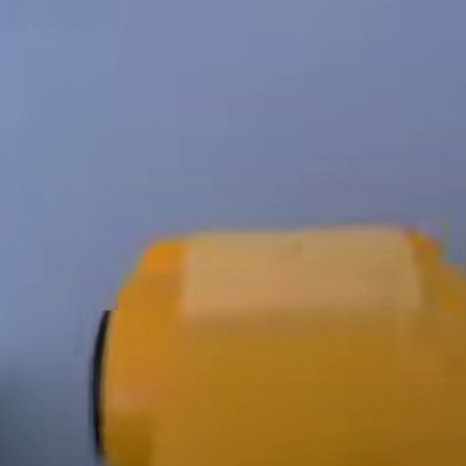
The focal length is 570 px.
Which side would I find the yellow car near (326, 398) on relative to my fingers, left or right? right
